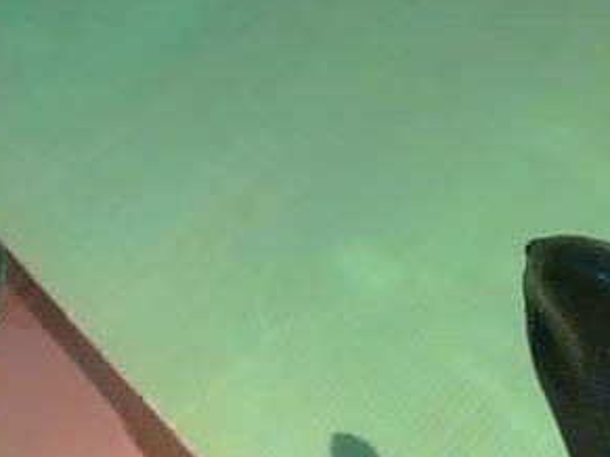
Q: Which is the more faraway one, point (393, 126) or point (575, 355)? Return JSON.
A: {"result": "point (393, 126)"}
Q: Estimate the distance between the camera and point (208, 143). [inches] Return JSON.
A: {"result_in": 14}
Q: Along the viewing direction, how far away is point (537, 105) in inches? Return JSON.
A: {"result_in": 14}
Q: Can you tell how far point (275, 162) is from the camera in inches? Return JSON.
A: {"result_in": 14}
Q: Guess how far point (116, 191) is from the lens. [inches] Return JSON.
A: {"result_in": 13}
Q: How far are point (185, 9) and point (575, 355) from each other in inches? Return JSON.
A: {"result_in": 14}
Q: Say whether point (185, 9) is located less than 30 inches from the camera that shot this. Return JSON.
A: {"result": true}
